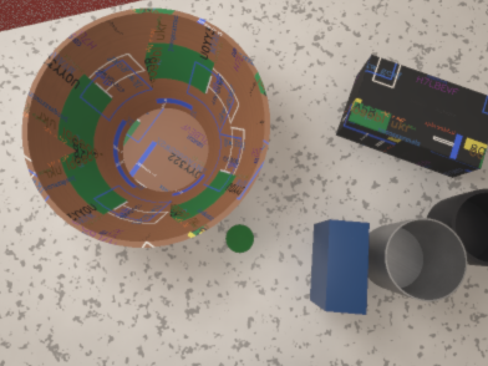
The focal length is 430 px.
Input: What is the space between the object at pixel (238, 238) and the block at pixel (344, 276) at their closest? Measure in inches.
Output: 2.3 inches
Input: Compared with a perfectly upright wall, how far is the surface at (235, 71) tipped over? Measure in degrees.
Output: 25 deg
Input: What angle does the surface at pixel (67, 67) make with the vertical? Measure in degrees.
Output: 25 deg
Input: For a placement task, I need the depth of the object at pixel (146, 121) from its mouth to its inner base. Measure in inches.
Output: 3.7 inches
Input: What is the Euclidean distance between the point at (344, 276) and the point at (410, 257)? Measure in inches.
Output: 4.2 inches
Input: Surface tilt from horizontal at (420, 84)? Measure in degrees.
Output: 0 deg
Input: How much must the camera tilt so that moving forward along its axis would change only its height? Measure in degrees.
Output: 9 deg
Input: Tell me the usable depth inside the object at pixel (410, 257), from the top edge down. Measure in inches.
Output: 2.9 inches
